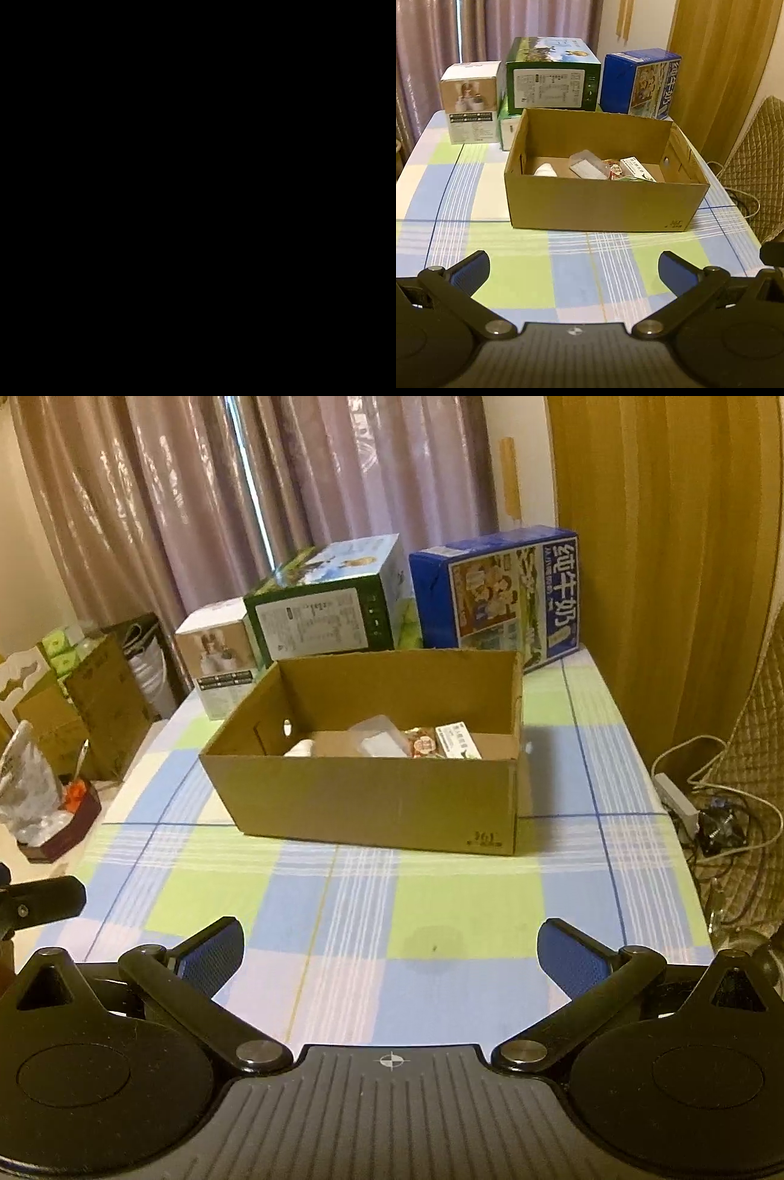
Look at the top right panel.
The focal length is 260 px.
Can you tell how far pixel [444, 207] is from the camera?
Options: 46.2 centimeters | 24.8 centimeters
46.2 centimeters

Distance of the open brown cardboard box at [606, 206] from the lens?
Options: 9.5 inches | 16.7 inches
16.7 inches

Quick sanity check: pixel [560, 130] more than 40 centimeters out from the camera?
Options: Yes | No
Yes

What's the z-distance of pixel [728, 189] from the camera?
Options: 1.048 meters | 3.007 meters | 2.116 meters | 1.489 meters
1.048 meters

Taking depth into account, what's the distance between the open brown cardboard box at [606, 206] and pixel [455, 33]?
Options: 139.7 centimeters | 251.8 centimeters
139.7 centimeters

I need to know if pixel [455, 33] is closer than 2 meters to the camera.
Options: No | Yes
Yes

